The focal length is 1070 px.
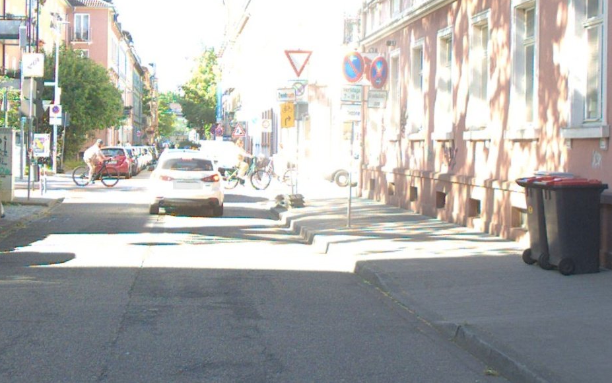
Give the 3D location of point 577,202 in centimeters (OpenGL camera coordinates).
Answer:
(312, -11, -1274)

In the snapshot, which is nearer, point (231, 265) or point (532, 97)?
point (231, 265)

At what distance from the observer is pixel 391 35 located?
2731cm

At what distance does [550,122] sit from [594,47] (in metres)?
1.35

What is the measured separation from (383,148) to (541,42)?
1241 cm

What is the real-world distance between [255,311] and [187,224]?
12.1 meters

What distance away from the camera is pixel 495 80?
59.9 feet

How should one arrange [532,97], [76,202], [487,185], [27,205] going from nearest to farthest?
[532,97] → [487,185] → [27,205] → [76,202]

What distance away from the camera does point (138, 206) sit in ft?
94.5

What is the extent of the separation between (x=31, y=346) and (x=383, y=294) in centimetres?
495

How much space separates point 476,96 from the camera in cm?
1956

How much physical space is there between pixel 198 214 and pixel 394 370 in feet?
59.9

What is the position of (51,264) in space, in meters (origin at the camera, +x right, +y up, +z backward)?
(-3.52, -0.96, -14.52)

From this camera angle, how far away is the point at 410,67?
24764 mm

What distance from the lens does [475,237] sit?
17.3 m

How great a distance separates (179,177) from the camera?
25037 millimetres

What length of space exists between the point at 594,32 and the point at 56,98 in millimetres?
40376

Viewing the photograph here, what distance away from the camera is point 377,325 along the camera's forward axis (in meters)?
9.88

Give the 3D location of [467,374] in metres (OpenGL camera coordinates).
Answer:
(1.15, -1.25, -7.89)

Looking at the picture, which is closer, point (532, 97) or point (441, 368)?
point (441, 368)

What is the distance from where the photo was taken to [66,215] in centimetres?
2532

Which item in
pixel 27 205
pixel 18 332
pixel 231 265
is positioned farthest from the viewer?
pixel 27 205

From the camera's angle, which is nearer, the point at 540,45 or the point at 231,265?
the point at 231,265
